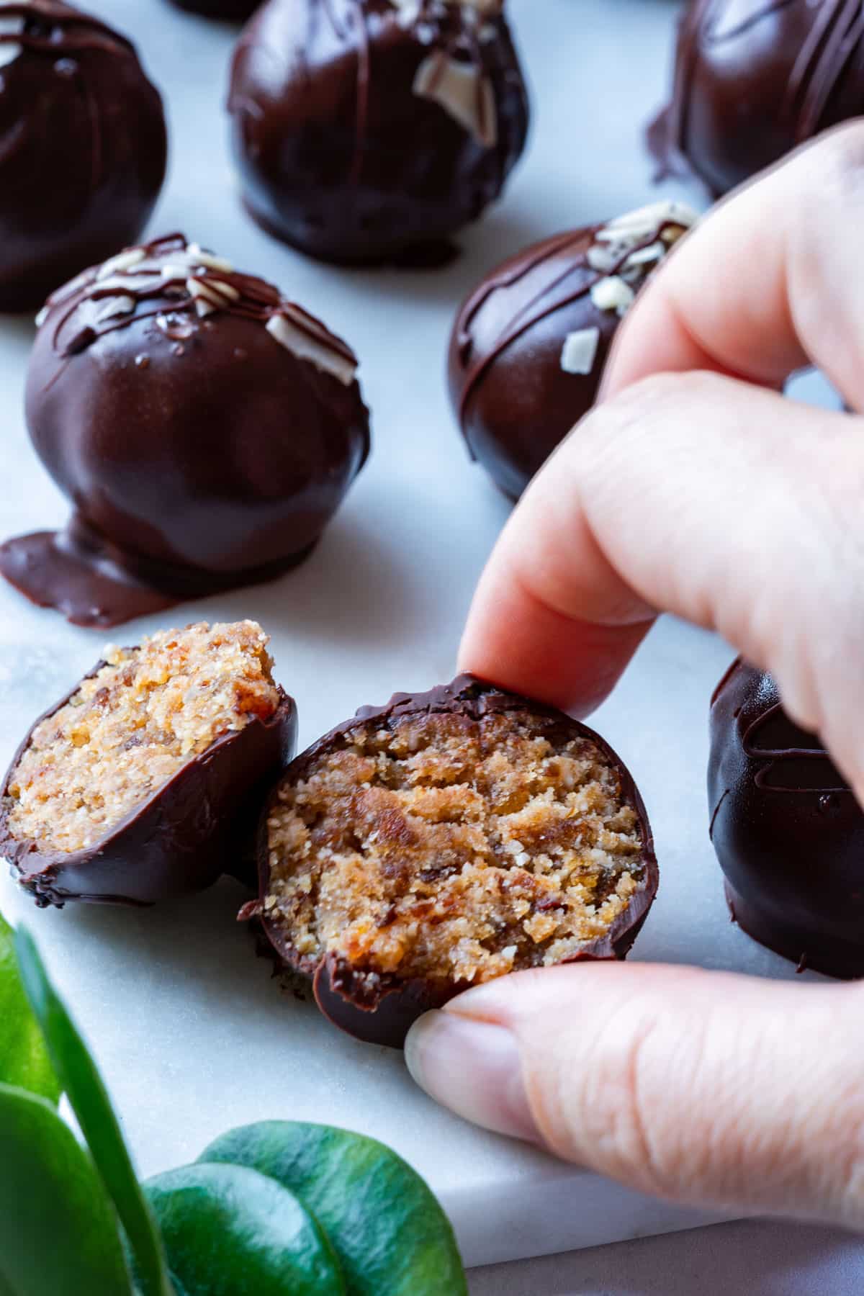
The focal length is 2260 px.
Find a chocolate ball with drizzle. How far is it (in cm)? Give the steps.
Location: (549, 337)
Edges: (471, 456), (658, 202)
Span in the image = sqrt((658 - 471)**2 + (456 - 202)**2) = 315 px
True span ~ 3.2 cm
Distance from the camera = focal length * true span / span in the image = 2260 * 3.2 / 315 = 23.0 cm
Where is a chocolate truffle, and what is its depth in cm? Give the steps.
Location: (448, 855)
Edges: (246, 913), (639, 796)
Span in the image = sqrt((639 - 246)**2 + (913 - 796)**2) = 410 px
True span ~ 3.3 cm
Distance from the camera = focal length * true span / span in the image = 2260 * 3.3 / 410 = 18.2 cm
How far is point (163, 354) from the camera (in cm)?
21.5
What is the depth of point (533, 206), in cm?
28.2
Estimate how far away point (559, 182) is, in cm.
28.6
